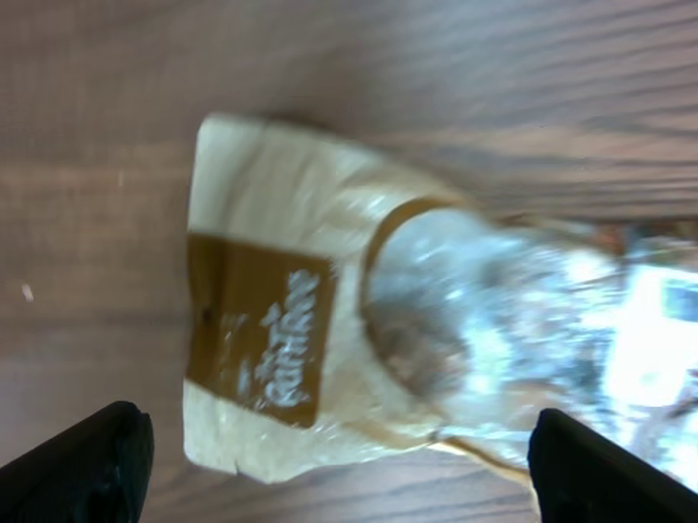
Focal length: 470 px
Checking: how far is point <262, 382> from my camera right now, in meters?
Close to 0.188 m.
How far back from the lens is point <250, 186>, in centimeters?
Point <250, 186> sits about 18.4 cm away.
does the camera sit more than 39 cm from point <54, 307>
no
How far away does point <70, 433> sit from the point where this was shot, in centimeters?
It's 7.6 cm away.
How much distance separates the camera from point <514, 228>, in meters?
Depth: 0.186 m.
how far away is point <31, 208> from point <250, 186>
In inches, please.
Approximately 4.0 in.
